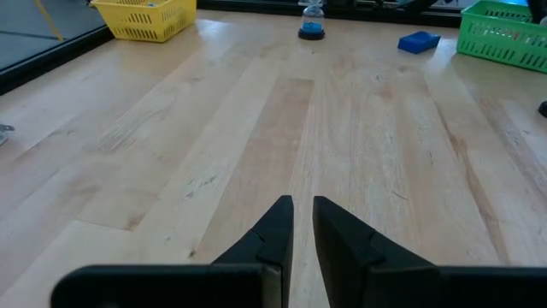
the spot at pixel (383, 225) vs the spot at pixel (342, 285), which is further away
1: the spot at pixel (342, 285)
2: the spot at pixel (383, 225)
2
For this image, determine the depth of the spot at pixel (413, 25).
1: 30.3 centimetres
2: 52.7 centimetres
2
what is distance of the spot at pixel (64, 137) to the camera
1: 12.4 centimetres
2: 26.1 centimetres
2
